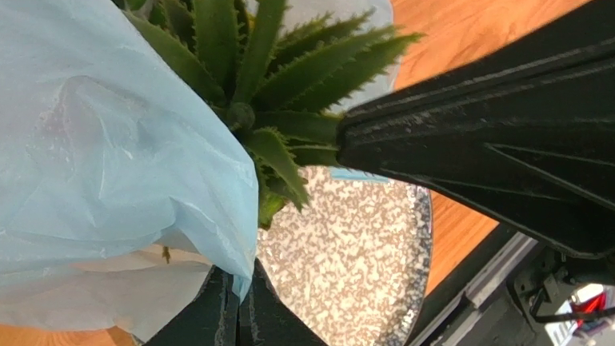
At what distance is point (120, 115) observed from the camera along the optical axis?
0.138 metres

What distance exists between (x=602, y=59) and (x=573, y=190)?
1.35 inches

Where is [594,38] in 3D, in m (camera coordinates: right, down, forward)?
(0.062, -0.029, 0.124)

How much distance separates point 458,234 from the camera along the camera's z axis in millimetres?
508

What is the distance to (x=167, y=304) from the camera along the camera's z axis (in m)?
0.173

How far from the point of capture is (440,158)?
14.2 cm

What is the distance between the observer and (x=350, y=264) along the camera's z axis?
423mm

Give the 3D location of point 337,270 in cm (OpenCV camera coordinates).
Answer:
(2.2, 7.8, 41.5)

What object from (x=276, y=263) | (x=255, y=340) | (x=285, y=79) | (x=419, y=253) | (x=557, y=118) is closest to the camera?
(x=255, y=340)

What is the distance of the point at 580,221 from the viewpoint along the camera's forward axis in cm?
15.8

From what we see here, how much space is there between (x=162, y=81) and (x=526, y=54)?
3.40 inches

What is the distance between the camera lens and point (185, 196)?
12.4 centimetres

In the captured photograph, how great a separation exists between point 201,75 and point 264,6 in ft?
0.085

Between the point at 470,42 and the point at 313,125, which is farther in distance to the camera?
the point at 470,42

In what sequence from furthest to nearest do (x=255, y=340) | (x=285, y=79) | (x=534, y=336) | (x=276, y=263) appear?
1. (x=534, y=336)
2. (x=276, y=263)
3. (x=285, y=79)
4. (x=255, y=340)

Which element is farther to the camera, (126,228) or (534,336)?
(534,336)

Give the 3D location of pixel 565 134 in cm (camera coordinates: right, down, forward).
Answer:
(5.9, -0.9, 12.8)

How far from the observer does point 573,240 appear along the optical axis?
0.516 ft

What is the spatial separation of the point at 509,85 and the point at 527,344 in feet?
1.632

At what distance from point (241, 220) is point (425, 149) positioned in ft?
0.168

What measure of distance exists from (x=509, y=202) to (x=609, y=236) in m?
0.027

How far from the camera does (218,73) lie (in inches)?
6.01

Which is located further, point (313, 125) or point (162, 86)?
point (313, 125)
